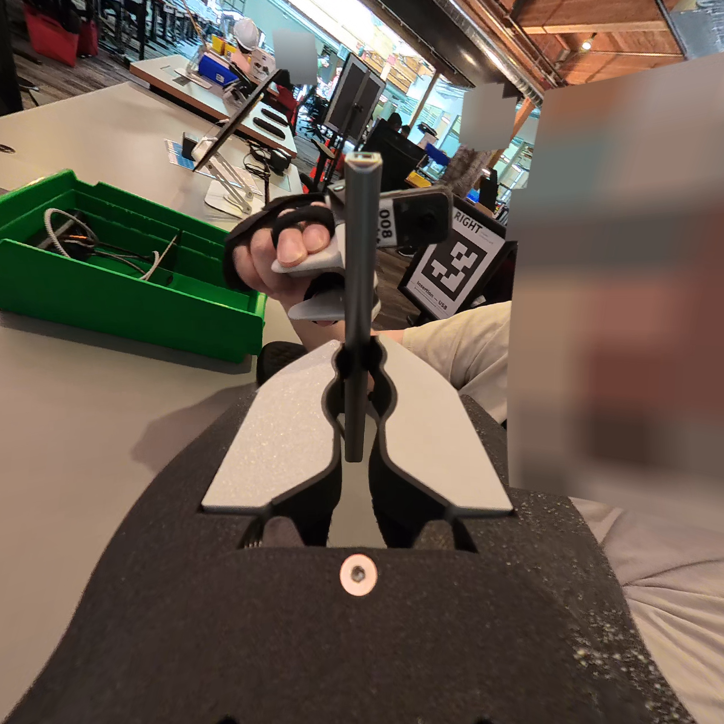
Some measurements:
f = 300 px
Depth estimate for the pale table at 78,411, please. 308 mm.
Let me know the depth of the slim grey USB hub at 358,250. 97 mm.
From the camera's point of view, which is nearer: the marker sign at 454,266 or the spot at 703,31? The marker sign at 454,266.
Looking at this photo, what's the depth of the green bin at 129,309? 359 mm.
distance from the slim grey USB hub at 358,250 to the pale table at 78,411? 366 mm.
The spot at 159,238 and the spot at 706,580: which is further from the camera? The spot at 159,238.
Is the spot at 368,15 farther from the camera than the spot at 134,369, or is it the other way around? The spot at 368,15.
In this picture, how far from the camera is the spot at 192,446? 76 mm.
